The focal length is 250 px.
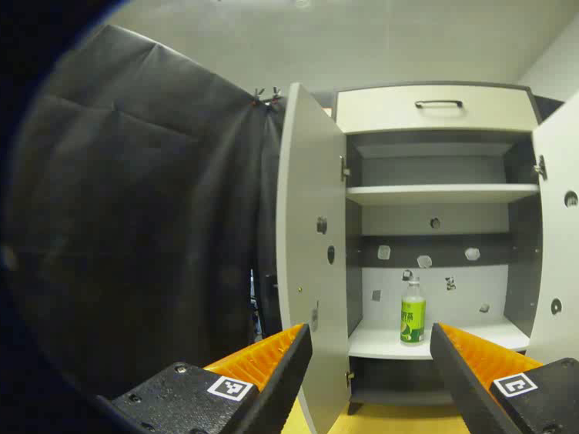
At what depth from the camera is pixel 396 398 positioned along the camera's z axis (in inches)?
17.96

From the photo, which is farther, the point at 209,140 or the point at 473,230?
the point at 209,140

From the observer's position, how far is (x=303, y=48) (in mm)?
1725

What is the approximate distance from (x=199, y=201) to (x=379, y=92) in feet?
2.006

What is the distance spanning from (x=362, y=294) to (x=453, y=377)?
0.698 m

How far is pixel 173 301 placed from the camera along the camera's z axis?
0.603 metres

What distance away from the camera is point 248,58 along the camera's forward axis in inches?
77.23

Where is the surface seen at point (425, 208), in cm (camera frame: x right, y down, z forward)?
(40.6, -3.2, 65.8)

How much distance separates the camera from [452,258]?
60.5 centimetres

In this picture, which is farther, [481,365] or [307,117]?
[307,117]

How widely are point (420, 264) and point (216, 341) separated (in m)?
0.724

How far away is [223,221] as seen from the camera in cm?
81.9

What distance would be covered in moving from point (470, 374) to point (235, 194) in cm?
87.3

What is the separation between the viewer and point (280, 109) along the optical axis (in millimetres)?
1034

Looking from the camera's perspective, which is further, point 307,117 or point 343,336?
point 343,336

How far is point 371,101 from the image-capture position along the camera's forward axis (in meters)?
0.516

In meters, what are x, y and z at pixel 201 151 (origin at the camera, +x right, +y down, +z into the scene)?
(-0.298, -0.231, 0.738)

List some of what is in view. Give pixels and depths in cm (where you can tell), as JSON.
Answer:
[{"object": "white cabinet", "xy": [440, 194], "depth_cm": 48.5}, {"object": "closed drawer", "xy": [438, 109], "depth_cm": 43.2}, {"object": "small clear bottle", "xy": [413, 313]}]
